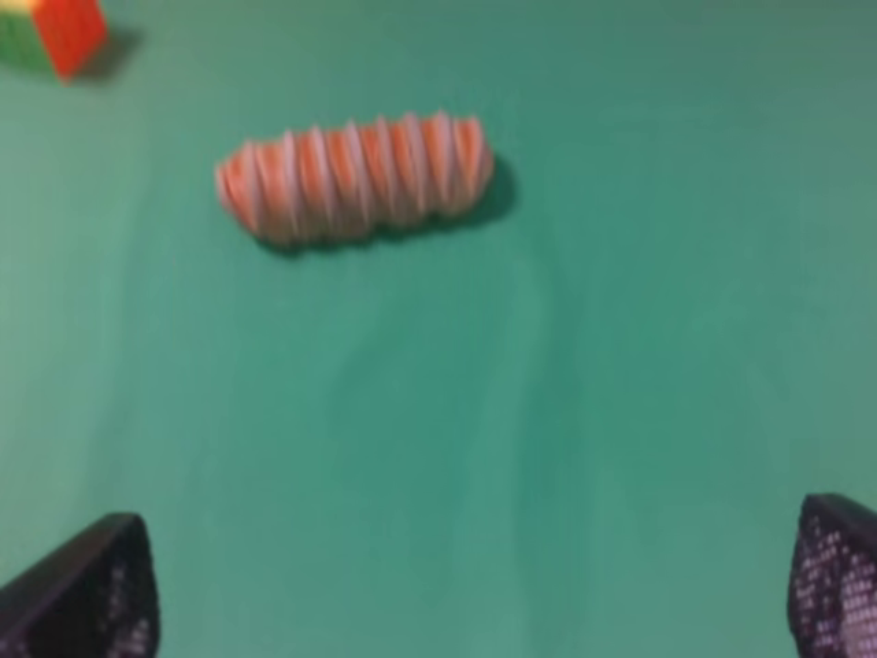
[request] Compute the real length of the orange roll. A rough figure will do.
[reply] 14 cm
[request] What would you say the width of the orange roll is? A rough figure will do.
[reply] 6 cm
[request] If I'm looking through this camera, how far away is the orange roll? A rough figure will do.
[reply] 42 cm
